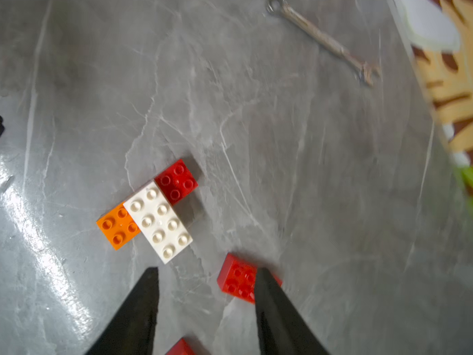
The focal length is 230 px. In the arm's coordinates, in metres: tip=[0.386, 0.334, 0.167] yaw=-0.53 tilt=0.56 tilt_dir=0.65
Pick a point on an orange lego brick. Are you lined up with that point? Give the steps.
Orange lego brick: at (117, 225)
Going straight down, the gripper lands at: (177, 216)
Gap right in the image ≈ -0.054 m
Gap up in the image ≈ -0.010 m
Image right, in the arm's axes = (cos(yaw), sin(yaw)) = (cos(-0.53), sin(-0.53)) = (0.863, -0.506)
Image up, in the arm's axes = (-sin(yaw), cos(yaw)) = (0.506, 0.863)
Move = gap right * image right + gap up * image up = -0.054 * (0.863, -0.506) + (-0.010) * (0.506, 0.863) = (-0.052, 0.019) m
New position = tip + move = (0.386, 0.334) + (-0.052, 0.019) = (0.334, 0.353) m
Distance to move = sqrt((-0.052)^2 + 0.019^2) = 0.055 m
Lined up (within 0.02 m)? 0.055 >= 0.02, so no
